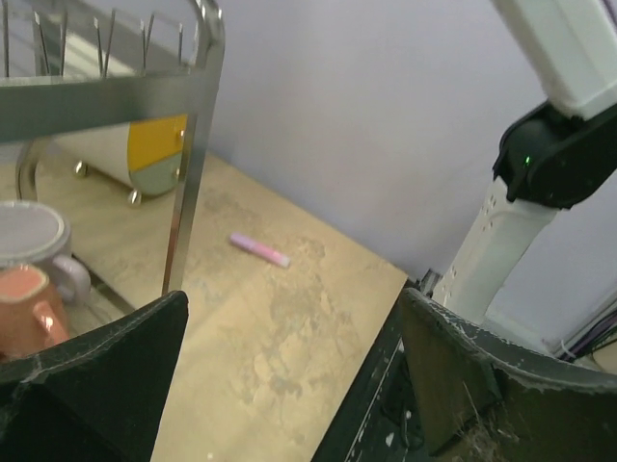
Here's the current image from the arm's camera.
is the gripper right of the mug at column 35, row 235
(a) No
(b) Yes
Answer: (b)
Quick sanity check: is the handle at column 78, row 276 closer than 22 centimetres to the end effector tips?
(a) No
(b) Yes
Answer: (a)
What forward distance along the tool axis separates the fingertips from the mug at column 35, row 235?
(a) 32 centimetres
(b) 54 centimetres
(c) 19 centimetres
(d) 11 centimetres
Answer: (c)
